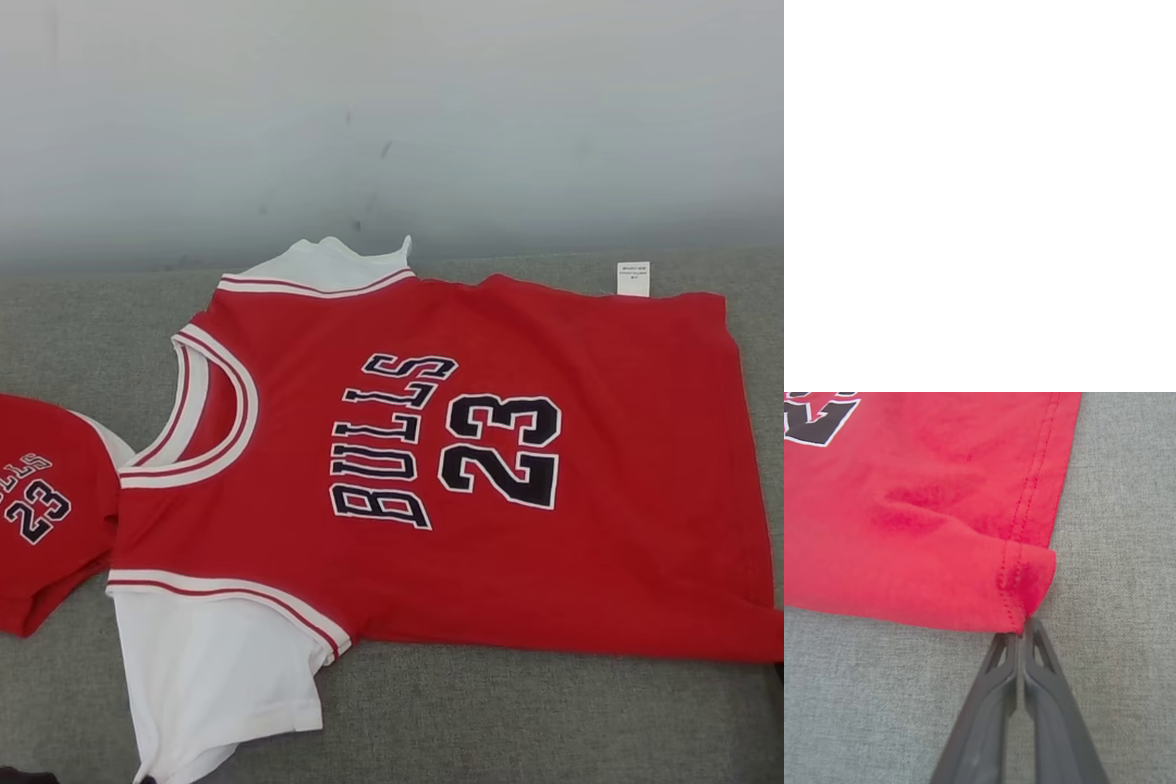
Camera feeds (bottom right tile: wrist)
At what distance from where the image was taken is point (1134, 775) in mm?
83

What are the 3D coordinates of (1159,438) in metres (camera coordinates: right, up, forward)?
(0.087, 0.073, 0.137)

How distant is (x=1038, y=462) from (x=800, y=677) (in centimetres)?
13.2

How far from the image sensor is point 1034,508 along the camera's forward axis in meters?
0.128

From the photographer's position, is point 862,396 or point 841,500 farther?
point 862,396

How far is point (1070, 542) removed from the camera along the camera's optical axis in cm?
12.2

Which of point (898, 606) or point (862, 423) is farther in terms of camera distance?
point (862, 423)

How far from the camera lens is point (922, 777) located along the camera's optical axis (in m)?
0.099

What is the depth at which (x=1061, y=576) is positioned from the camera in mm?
116

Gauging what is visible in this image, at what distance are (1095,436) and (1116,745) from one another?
0.138 metres

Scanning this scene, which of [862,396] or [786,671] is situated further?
[862,396]

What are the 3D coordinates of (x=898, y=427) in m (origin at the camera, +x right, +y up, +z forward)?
(-0.042, 0.083, 0.167)

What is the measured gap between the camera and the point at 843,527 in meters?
0.142

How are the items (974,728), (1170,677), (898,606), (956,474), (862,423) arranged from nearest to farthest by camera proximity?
(974,728) < (1170,677) < (898,606) < (956,474) < (862,423)

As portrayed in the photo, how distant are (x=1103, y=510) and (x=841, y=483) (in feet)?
0.405

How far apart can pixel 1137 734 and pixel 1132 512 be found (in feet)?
0.282

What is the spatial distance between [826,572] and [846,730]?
60mm

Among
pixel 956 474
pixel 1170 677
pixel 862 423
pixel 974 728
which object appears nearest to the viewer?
pixel 974 728

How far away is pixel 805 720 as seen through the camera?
0.117 m

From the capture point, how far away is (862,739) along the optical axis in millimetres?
109

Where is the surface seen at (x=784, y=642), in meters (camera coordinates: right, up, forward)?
(-0.078, -0.022, 0.133)

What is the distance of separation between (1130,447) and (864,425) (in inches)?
5.50

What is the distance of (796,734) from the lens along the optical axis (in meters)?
0.116
